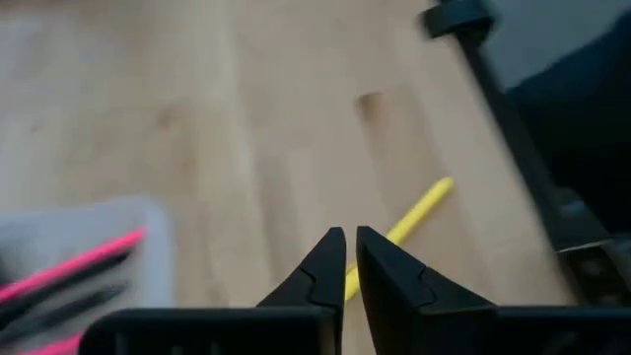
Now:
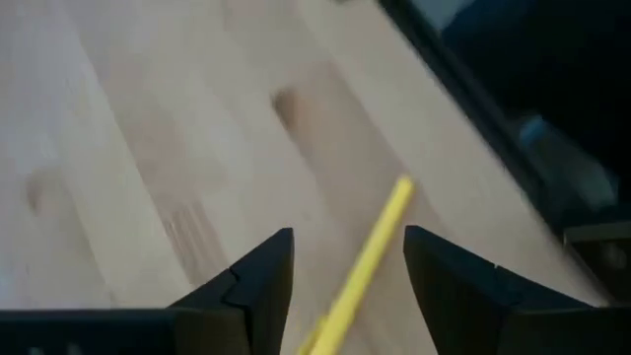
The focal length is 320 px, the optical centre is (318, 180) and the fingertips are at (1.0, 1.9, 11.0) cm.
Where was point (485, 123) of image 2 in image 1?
[522, 163]
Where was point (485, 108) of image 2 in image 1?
[525, 153]
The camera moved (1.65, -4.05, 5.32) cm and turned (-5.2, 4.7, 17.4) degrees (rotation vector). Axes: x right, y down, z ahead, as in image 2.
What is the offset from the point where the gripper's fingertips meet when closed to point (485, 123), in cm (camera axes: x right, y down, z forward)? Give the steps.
Same point in image 1: (522, 163)
Lens distortion: small
Corrected for the turn = (522, 163) rotated by (5.2, -4.7, -17.4) degrees = (472, 81)
Parallax in y = 81 - 123 = -42 px
Pixels from centre = 81 - 180 = -99 px
Depth = (focal length × move down - pixels from centre × move ahead) / parallax = (320 × (-4.05) - (-99) × 5.32) / (-42) = (-1296 - (-526.68)) / (-42) = -769.32 / (-42) = 18.3 cm
Right of the camera = (x - centre x) × depth / focal length = (485 - 318) × 18.3 / 320 = 9.6 cm
Down from the camera = (y - centre y) × depth / focal length = (123 - 180) × 18.3 / 320 = -3.3 cm
From the fingertips = (right, down, depth) - fingertips = (9.6, -3.3, 18.3) - (1.0, 1.9, 11.0) = (8.6, -5.2, 7.3) cm
If I closed now, would that point be between the fingertips? no
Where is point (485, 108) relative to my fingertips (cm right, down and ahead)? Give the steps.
Same point in image 1: (525, 153)
Lens distortion: small
Corrected for the turn = (525, 153) rotated by (5.2, -4.7, -17.4) degrees = (473, 70)
Parallax in y = 70 - 108 = -38 px
Pixels from centre = 70 - 180 = -110 px
Depth = (focal length × move down - pixels from centre × move ahead) / parallax = (320 × (-4.05) - (-110) × 5.32) / (-38) = (-1296 - (-585.2)) / (-38) = -710.8 / (-38) = 18.7 cm
Right of the camera = (x - centre x) × depth / focal length = (485 - 318) × 18.7 / 320 = 9.8 cm
Down from the camera = (y - centre y) × depth / focal length = (108 - 180) × 18.7 / 320 = -4.2 cm
From the fingertips = (right, down, depth) - fingertips = (9.8, -4.2, 18.7) - (1.0, 1.9, 11.0) = (8.8, -6.1, 7.7) cm
If I closed now, would that point be between the fingertips? no
